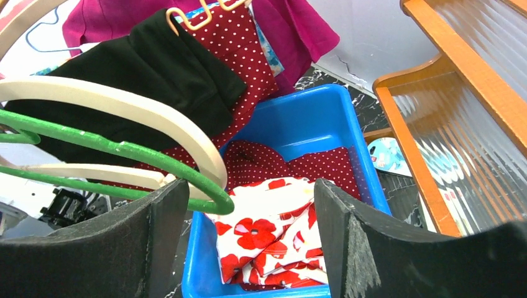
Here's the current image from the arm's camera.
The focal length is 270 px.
[request] Determine if the black cloth at pixel (154, 63) is positioned left of the end effector. Return a boolean.
[reply] True
[request] How far is the red dotted cloth at pixel (255, 164) from where the fingertips are?
[reply] I'd put it at 43.3 cm.
[request] Looking at this photo, what's the depth of the black cloth at pixel (154, 63)?
[reply] Approximately 33.8 cm.
